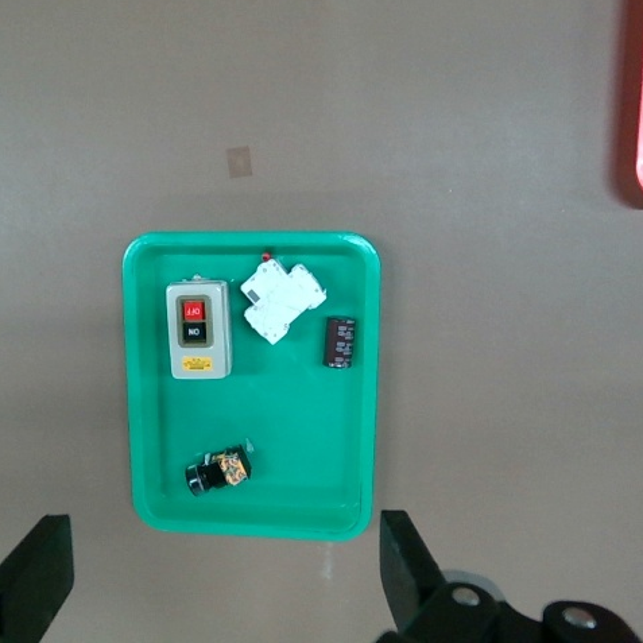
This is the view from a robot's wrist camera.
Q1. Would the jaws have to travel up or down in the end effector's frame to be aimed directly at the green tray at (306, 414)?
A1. down

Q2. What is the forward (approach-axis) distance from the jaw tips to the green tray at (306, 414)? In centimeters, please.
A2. 40.4 centimeters

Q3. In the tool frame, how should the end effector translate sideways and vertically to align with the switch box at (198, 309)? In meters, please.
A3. 0.053 meters left and 0.047 meters up

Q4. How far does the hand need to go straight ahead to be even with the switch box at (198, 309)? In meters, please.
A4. 0.361 meters

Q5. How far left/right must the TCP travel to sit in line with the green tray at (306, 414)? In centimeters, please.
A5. 5.9 centimeters right

